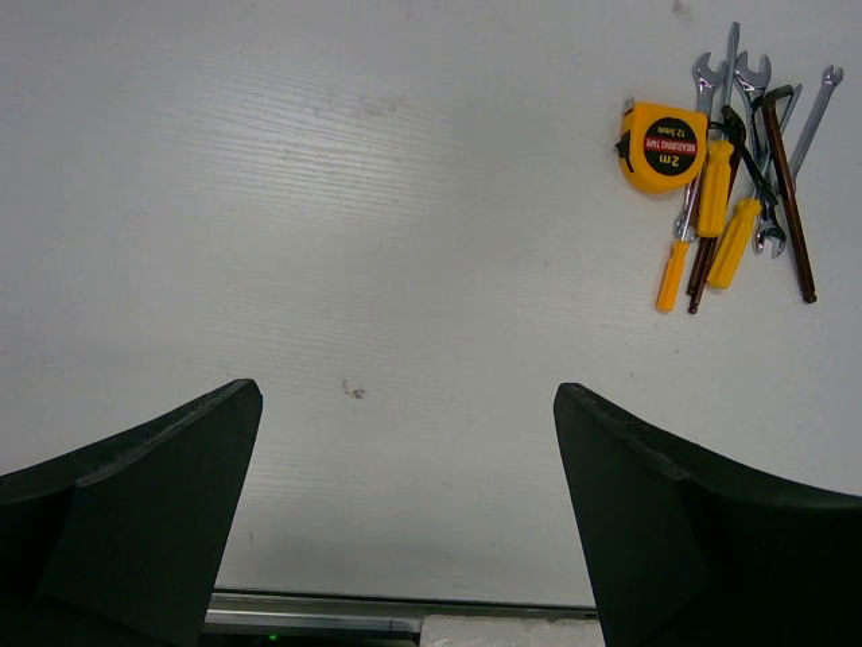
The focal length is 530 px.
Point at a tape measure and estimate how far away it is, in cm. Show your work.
Position in the image: (663, 138)
Opposite edges: (652, 193), (670, 106)
Size in the image = sqrt((670 - 652)**2 + (193 - 106)**2) = 89 px
True size ~ 5.8 cm
Depth = focal length * true size / size in the image = 530 * 5.8 / 89 = 34.5 cm
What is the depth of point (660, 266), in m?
0.38
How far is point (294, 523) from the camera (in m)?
0.35
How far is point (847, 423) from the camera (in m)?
0.40
